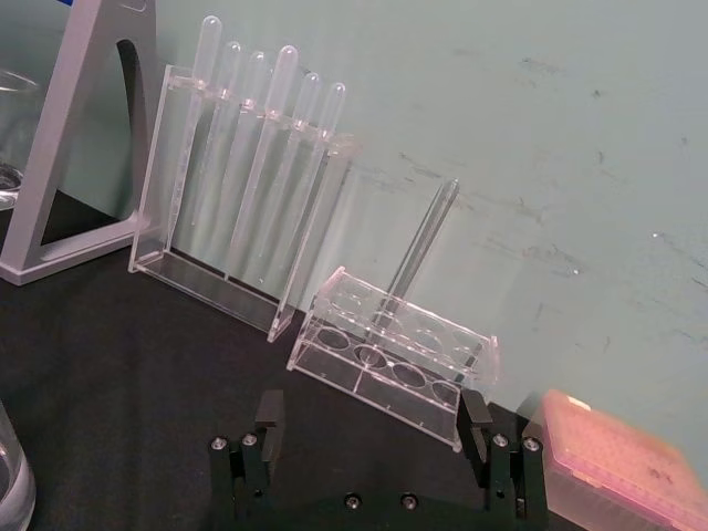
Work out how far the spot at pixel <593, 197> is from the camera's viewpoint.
about 34.6 cm
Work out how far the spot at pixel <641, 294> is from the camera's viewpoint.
about 35.8 cm
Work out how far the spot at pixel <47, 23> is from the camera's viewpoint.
about 44.0 cm
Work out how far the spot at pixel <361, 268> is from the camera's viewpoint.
about 42.1 cm
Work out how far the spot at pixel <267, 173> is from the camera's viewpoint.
about 41.6 cm
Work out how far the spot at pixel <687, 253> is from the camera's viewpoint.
about 33.9 cm
